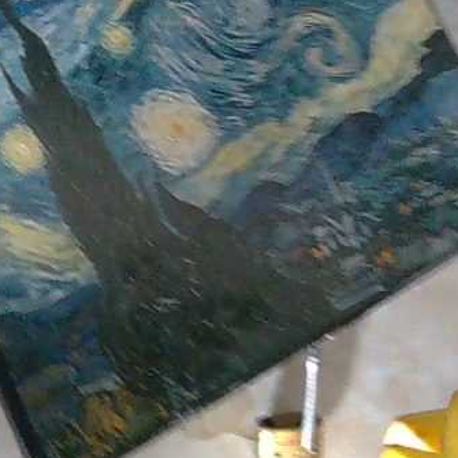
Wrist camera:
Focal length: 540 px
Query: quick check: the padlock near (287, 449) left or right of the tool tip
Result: Right.
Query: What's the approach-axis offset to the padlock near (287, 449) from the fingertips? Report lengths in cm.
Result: 11.2 cm.
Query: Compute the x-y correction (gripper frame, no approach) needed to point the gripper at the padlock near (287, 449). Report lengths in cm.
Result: Right: 5.4 cm; down: 13.9 cm.
